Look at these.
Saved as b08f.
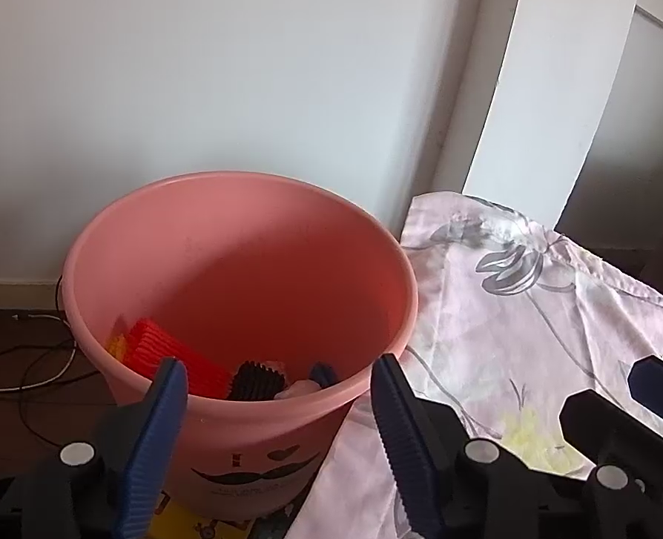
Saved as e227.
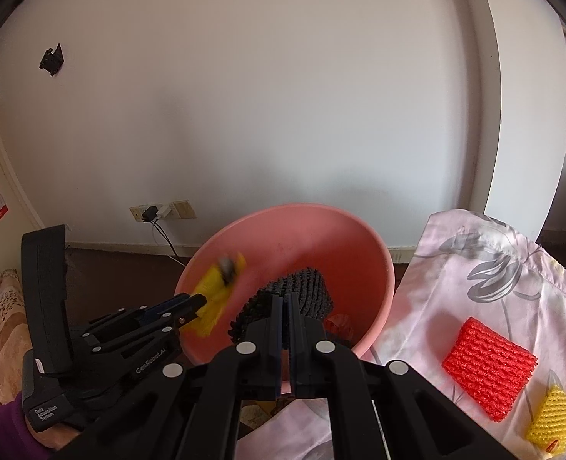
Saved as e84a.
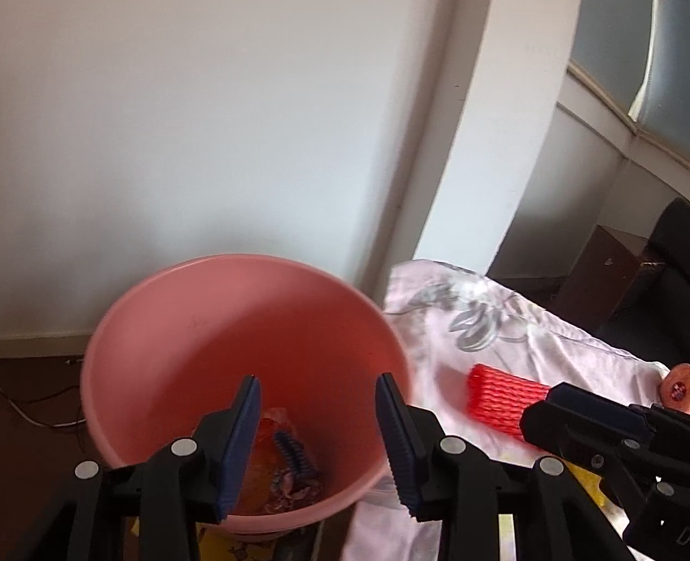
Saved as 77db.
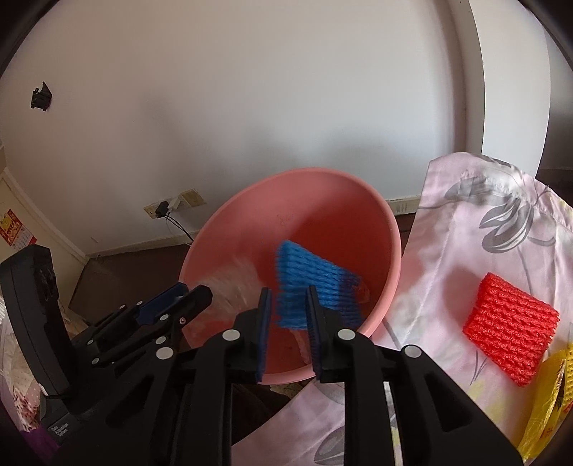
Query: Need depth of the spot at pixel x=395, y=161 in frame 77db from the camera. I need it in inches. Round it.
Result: It's 24 in away.
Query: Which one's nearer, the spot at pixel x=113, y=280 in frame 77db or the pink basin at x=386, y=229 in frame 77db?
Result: The pink basin at x=386, y=229 in frame 77db sits closer.
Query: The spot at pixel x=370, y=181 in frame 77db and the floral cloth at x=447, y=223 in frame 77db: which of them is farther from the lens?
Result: The spot at pixel x=370, y=181 in frame 77db lies farther out.
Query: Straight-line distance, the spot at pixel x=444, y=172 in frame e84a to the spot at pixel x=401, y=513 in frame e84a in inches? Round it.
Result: That's roughly 24 in.
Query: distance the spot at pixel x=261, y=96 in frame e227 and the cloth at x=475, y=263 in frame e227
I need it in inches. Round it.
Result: Straight line: 24 in.
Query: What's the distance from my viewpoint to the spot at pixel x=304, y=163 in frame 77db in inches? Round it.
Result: The depth is 27 in.
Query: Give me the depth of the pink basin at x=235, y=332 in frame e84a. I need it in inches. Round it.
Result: The camera is 13 in from the pink basin at x=235, y=332 in frame e84a.
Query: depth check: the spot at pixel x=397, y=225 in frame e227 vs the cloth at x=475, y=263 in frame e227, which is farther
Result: The spot at pixel x=397, y=225 in frame e227 is the more distant one.
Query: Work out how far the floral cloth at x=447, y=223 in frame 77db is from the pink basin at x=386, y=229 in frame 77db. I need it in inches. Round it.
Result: Around 3 in, point to point.
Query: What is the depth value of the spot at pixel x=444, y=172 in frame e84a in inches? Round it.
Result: About 25 in.
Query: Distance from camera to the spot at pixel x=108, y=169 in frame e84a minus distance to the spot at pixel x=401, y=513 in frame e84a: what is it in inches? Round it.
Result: Approximately 13 in.
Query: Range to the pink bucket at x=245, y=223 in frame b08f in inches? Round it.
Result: Approximately 15 in.
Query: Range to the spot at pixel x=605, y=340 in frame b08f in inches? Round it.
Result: Estimated at 14 in.
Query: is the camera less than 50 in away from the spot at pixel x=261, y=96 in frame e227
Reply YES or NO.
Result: YES
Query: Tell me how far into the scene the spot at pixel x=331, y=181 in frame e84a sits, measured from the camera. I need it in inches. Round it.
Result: Roughly 27 in from the viewpoint.
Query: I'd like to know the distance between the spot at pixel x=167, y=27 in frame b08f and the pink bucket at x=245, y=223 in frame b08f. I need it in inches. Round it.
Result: Somewhere around 16 in.
